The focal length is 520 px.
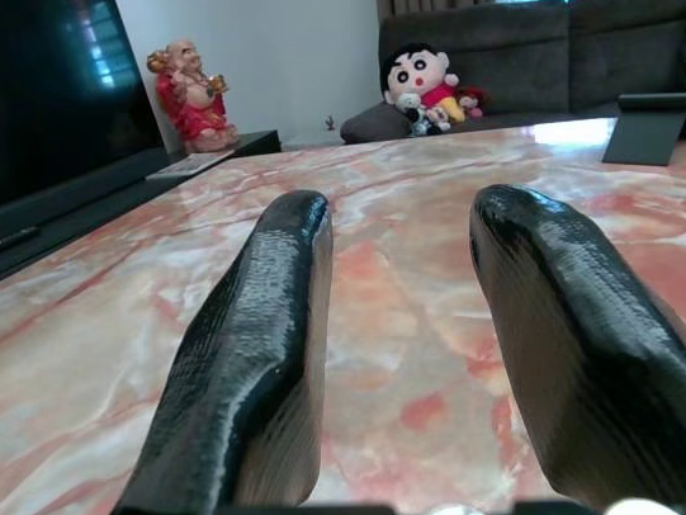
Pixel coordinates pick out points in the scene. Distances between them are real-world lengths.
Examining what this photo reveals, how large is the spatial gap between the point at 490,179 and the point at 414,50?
1.12m

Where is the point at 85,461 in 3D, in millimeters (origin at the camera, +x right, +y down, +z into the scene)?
(-116, 92, 234)

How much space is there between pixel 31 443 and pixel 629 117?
20.75 inches

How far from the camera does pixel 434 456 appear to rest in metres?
0.20

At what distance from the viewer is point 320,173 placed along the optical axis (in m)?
0.62

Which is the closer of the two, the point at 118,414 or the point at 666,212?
the point at 118,414

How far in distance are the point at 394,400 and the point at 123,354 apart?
0.574ft

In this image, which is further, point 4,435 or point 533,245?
point 4,435

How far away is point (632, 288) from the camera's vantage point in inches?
2.39

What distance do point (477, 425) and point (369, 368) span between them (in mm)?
64

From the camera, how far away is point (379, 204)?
1.548ft

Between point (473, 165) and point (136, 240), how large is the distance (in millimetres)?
357

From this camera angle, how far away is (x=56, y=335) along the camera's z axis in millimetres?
358

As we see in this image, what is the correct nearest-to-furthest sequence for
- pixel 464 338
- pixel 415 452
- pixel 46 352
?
pixel 415 452 → pixel 464 338 → pixel 46 352

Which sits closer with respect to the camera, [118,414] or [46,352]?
[118,414]

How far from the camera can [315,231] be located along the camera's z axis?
76 millimetres

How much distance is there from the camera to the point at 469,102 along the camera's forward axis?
1439mm

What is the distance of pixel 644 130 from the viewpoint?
1.509 ft

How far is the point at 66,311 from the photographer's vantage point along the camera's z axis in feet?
1.30

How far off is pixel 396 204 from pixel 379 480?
0.30 m

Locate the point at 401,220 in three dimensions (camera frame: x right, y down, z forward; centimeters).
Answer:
(4.9, -3.1, 42.7)

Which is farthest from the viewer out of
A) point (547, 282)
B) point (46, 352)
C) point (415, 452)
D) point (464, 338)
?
point (46, 352)

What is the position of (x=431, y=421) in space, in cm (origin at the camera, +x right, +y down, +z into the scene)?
(3.7, 6.9, 21.7)
